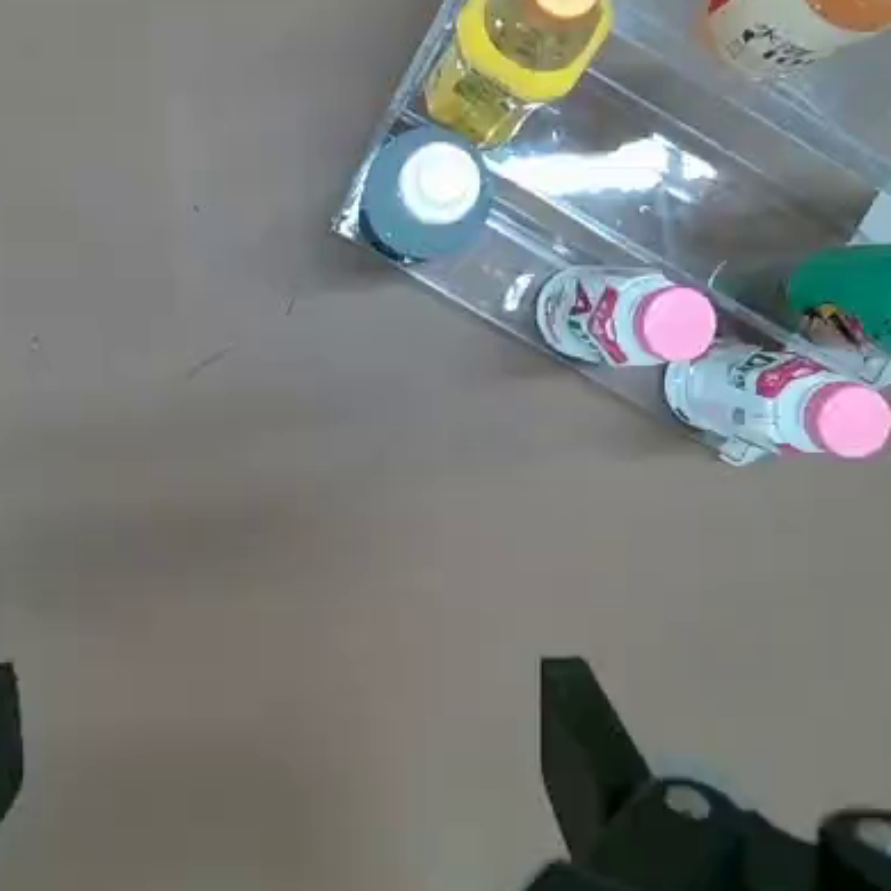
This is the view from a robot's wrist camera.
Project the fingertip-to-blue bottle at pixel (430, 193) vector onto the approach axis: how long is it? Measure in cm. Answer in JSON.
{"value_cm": 28.8}
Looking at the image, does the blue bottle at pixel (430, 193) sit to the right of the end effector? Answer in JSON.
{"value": true}
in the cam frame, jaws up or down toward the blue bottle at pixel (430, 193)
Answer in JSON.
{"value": "up"}
